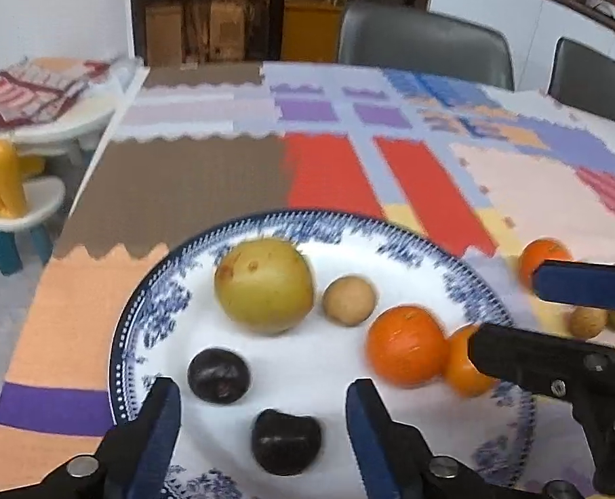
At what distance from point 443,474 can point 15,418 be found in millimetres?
189

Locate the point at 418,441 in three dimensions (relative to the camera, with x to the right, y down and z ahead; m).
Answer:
(0.026, 0.043, 0.086)

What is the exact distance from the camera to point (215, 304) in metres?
0.22

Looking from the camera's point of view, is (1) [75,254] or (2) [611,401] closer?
(2) [611,401]

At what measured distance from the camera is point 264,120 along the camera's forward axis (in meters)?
0.42

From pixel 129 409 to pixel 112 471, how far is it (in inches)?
3.93

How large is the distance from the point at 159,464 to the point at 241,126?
368 millimetres

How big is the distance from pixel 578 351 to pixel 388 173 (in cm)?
28.1

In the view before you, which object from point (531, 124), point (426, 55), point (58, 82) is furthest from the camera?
point (58, 82)

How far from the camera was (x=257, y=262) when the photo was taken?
0.19 metres

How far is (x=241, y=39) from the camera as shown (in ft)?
3.92

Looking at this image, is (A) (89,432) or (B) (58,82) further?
(B) (58,82)

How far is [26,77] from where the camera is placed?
3.555ft

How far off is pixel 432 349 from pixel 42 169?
4.226ft

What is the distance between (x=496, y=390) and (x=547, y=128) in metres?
0.53

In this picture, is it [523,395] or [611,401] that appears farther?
[523,395]

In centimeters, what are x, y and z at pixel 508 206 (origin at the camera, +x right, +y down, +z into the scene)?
(18.5, -4.2, 35.2)

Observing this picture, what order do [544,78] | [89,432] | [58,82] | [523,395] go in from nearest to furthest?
[89,432], [523,395], [58,82], [544,78]

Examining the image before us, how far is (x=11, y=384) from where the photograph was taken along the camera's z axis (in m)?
0.16

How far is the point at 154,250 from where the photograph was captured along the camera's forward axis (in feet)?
0.83

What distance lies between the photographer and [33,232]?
1064mm

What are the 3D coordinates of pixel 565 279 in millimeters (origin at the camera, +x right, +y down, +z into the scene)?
(110, 10, 152)

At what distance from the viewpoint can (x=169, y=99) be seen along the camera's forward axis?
45.3cm
